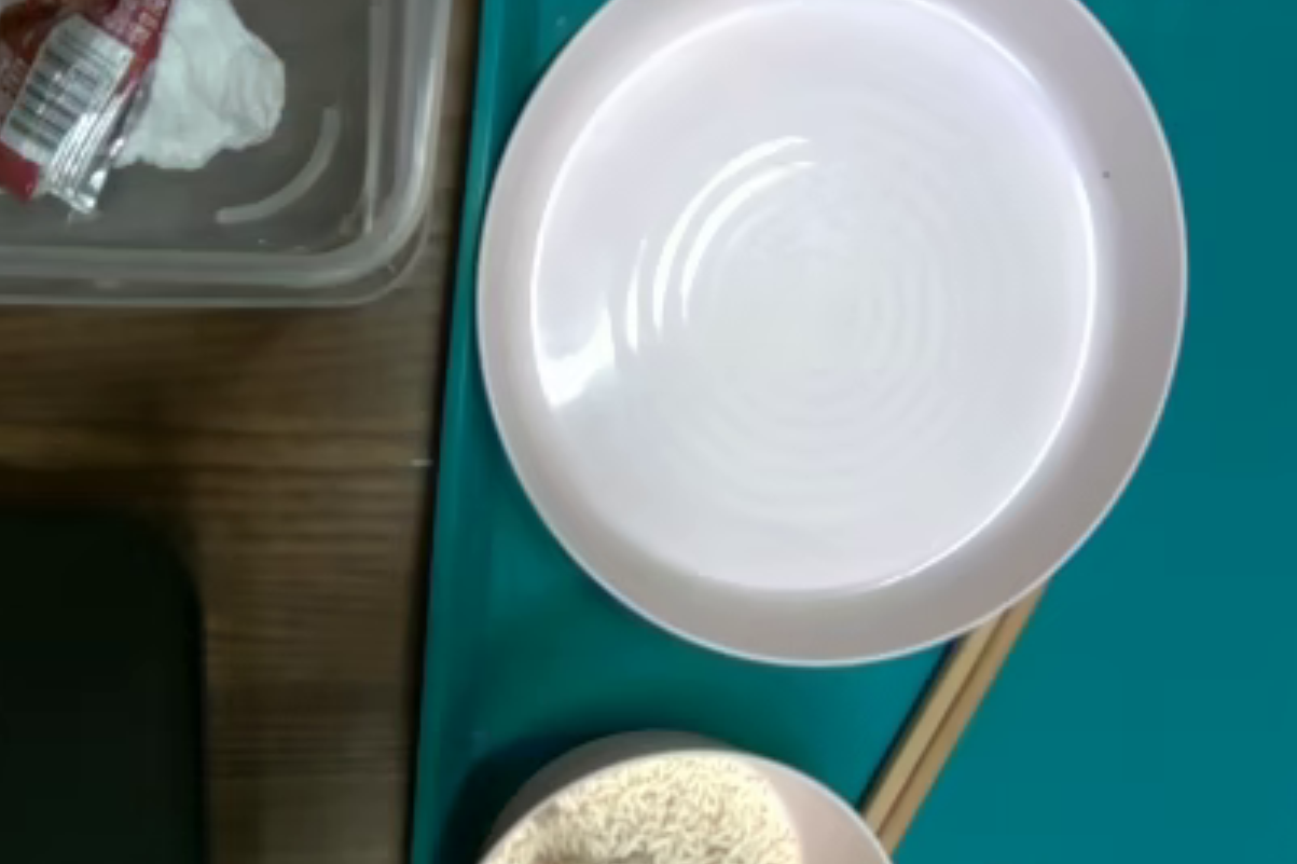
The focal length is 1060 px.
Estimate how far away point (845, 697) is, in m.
0.30
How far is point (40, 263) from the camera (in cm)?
25.1
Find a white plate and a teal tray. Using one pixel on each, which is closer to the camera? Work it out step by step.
White plate: at (836, 247), depth ~ 27.6 cm
Teal tray: at (1185, 752), depth ~ 32.5 cm
Comparison: 27.6 < 32.5
Answer: white plate
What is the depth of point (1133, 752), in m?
0.32
